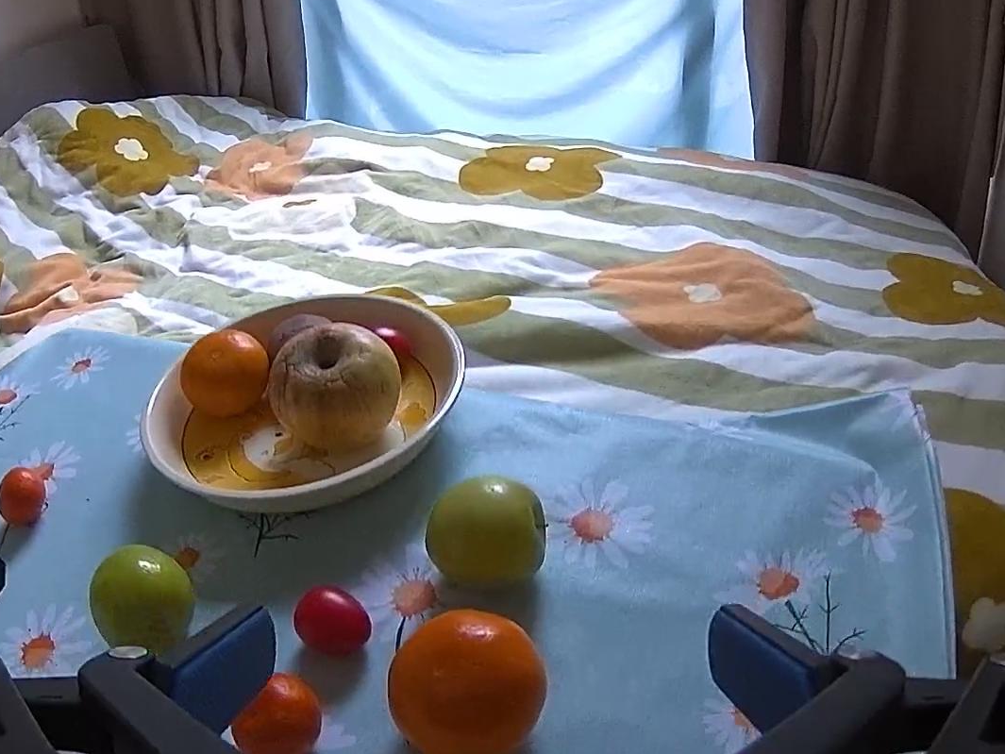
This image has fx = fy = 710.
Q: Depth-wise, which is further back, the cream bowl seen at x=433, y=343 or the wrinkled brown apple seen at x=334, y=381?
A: the cream bowl
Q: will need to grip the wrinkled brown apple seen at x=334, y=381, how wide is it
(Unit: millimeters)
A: around 73 millimeters
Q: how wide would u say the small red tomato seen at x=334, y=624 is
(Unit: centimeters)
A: around 3.4 centimeters
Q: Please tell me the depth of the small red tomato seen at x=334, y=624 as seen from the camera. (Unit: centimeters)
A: around 29.7 centimeters
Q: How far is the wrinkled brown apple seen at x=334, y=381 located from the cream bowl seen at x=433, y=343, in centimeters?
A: around 10.2 centimeters
